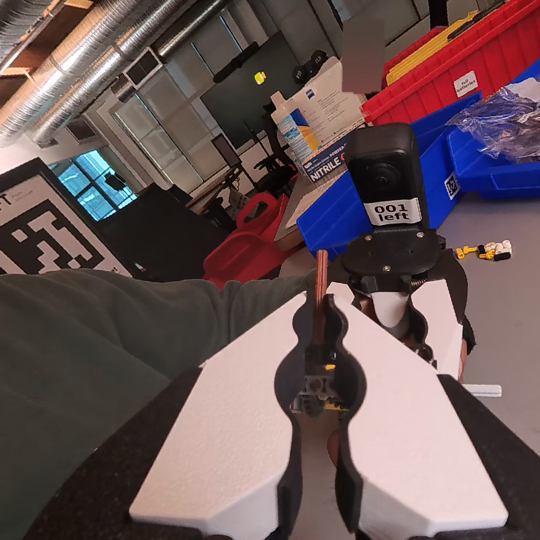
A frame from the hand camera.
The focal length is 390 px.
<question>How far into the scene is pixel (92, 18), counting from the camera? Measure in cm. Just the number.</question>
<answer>530.8</answer>
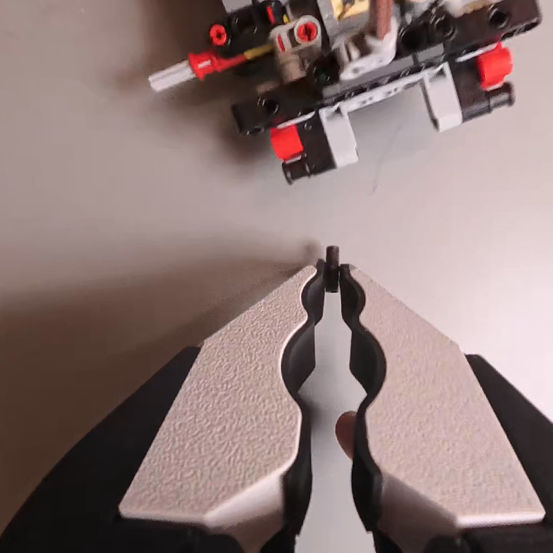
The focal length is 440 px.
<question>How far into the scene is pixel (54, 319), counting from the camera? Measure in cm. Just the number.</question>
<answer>16.8</answer>
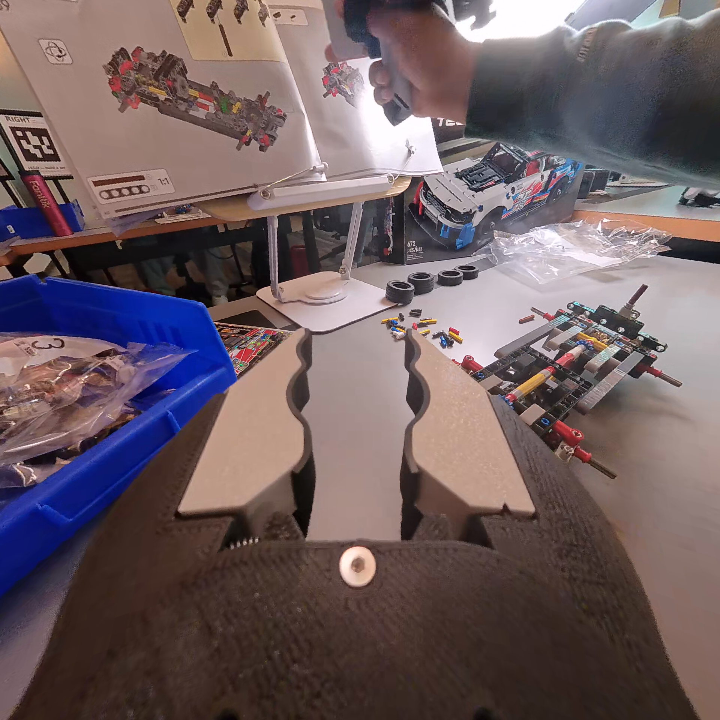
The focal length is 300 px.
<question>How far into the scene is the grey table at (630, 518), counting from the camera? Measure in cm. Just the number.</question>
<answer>18.5</answer>
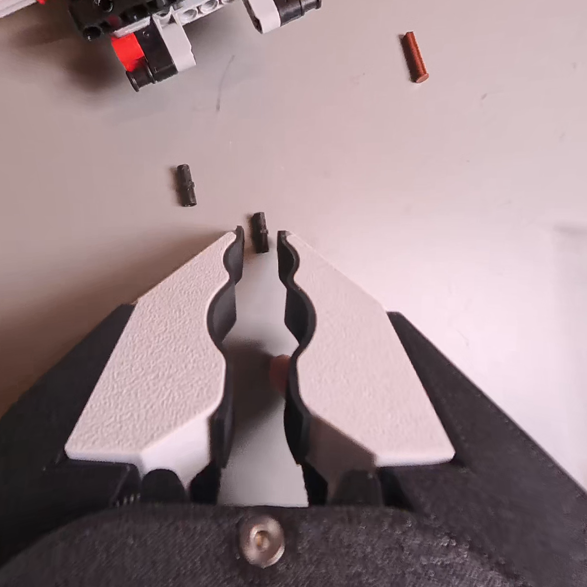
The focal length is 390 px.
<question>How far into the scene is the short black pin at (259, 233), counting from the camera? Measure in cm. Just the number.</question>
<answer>15.6</answer>
